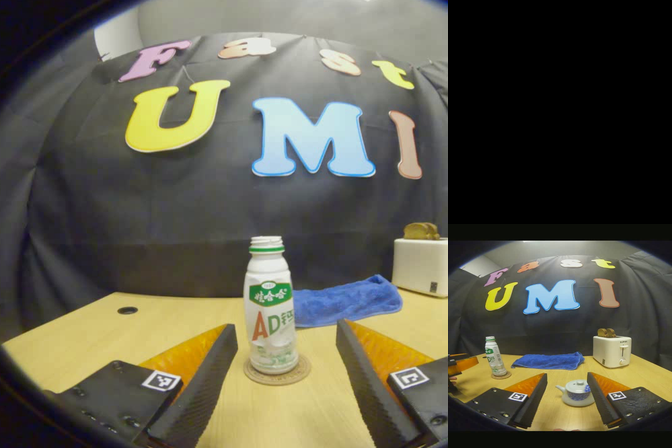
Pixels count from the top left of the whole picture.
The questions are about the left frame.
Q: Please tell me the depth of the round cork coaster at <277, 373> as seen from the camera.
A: 22.8 cm
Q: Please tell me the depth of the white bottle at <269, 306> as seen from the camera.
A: 22.2 cm
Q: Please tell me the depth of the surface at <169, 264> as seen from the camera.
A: 64.3 cm
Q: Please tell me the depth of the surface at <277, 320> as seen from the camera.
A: 22.3 cm
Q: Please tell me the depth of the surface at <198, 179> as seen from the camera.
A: 62.2 cm
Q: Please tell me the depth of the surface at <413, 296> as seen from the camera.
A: 39.6 cm
